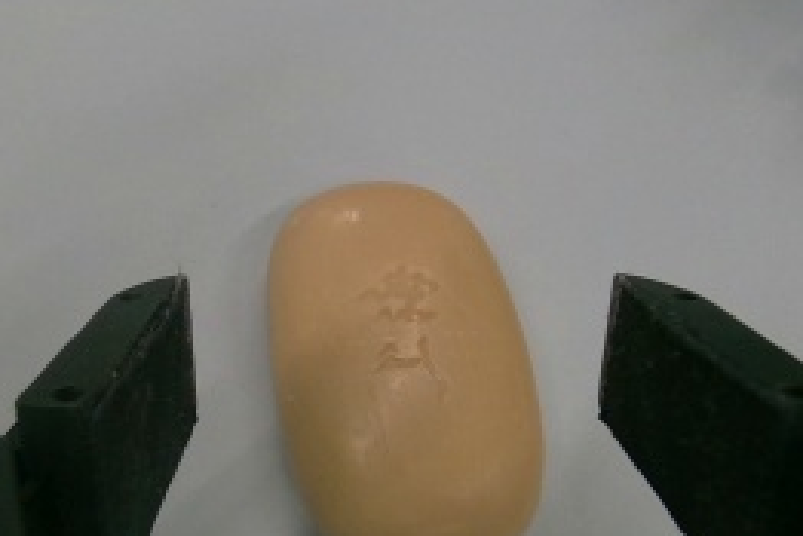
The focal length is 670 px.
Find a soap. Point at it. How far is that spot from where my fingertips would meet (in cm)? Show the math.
Where the fingertips would meet: at (388, 326), depth ≈ 11.4 cm
Soap: at (406, 372), depth ≈ 13.9 cm
Forward = object depth − fingertip depth = 13.9 − 11.4 = 2.5 cm
Right of the fingertips ≈ 0.6 cm
Down from the fingertips ≈ 1.1 cm
Total distance = √(forward² + right² + down²) = √(2.5² + 0.6² + 1.1²) = 2.8 cm
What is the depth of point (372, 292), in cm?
14.8
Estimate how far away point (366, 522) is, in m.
0.13
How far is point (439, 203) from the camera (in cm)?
16.4
